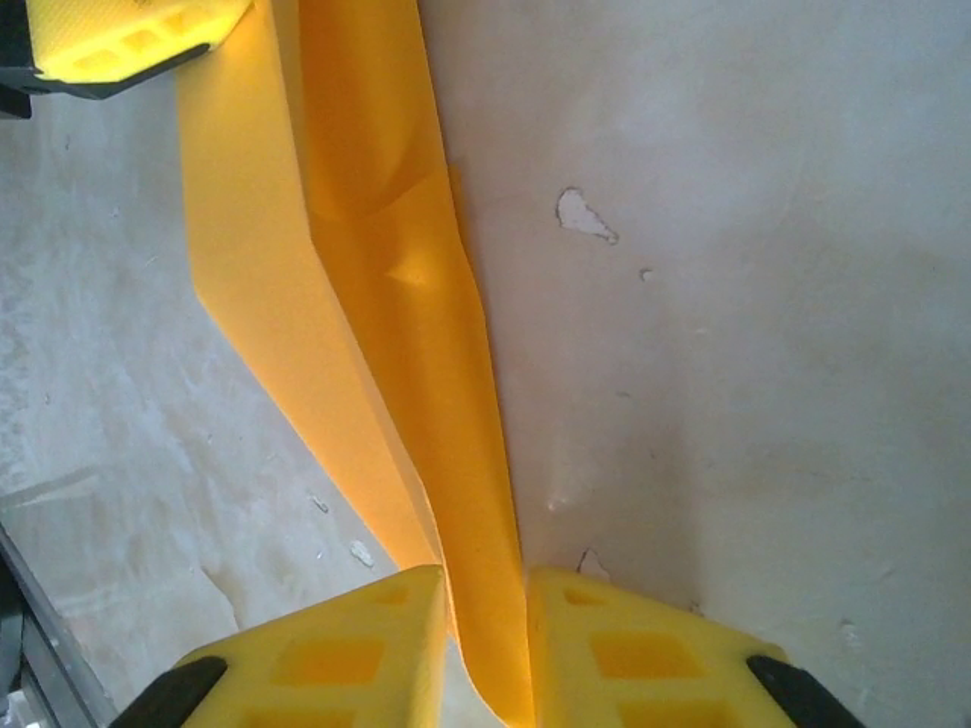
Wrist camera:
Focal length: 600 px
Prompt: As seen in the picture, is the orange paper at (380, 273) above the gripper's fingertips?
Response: Yes.

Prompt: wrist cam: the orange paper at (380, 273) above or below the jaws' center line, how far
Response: In the end effector frame, the vertical misalignment between the approach axis and the orange paper at (380, 273) is 40 millimetres up.

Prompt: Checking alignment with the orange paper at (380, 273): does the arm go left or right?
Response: Compared with the jaws, the orange paper at (380, 273) is off to the left.

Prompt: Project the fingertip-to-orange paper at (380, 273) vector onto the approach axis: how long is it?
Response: In the pointing direction, the distance still to close between the jaws and the orange paper at (380, 273) is 40 millimetres.

